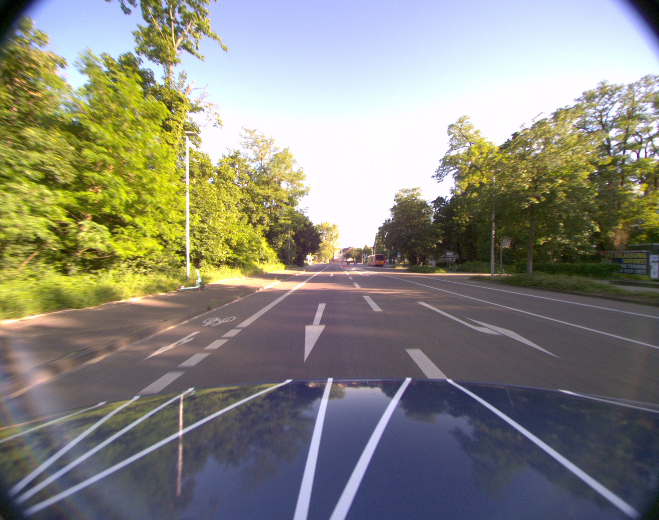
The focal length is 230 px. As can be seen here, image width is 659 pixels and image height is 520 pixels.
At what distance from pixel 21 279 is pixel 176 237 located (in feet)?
18.2

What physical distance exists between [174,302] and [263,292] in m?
4.39

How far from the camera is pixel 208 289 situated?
1249 centimetres

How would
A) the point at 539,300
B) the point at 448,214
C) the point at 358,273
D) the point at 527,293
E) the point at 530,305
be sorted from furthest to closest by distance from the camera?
the point at 448,214, the point at 358,273, the point at 527,293, the point at 539,300, the point at 530,305

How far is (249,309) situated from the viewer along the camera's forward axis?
328 inches

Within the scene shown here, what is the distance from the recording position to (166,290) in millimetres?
10402

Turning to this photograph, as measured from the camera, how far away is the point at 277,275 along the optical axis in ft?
75.1

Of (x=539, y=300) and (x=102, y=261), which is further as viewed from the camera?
(x=102, y=261)

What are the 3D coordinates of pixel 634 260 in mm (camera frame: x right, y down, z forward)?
(28384, -225, 21631)

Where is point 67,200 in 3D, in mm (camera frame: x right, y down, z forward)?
(-9390, -2202, 8246)

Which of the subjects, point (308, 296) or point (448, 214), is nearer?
point (308, 296)

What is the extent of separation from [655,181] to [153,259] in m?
55.4

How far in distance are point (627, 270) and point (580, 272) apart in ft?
11.3

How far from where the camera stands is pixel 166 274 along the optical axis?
11.9m

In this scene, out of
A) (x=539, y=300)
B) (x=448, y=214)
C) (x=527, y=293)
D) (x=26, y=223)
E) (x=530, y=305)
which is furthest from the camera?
(x=448, y=214)

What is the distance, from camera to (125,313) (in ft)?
23.3

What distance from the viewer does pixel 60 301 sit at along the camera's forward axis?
6754mm

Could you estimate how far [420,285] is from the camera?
14.8 metres

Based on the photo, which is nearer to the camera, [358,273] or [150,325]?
[150,325]

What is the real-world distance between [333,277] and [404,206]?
2019cm

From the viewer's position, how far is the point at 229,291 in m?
12.0

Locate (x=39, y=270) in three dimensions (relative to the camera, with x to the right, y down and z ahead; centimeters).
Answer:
(-1002, 28, 797)

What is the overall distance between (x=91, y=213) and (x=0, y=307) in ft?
13.6
